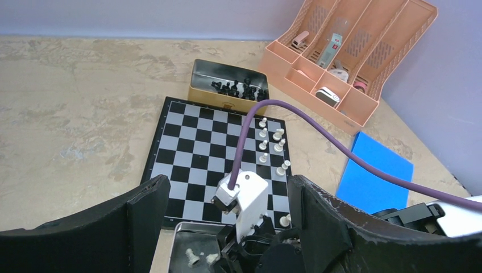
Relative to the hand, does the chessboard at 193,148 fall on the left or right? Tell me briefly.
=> My answer: left.
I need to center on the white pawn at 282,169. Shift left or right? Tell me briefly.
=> The answer is right.
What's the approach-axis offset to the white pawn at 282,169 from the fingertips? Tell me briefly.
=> Something like 8.2 inches.
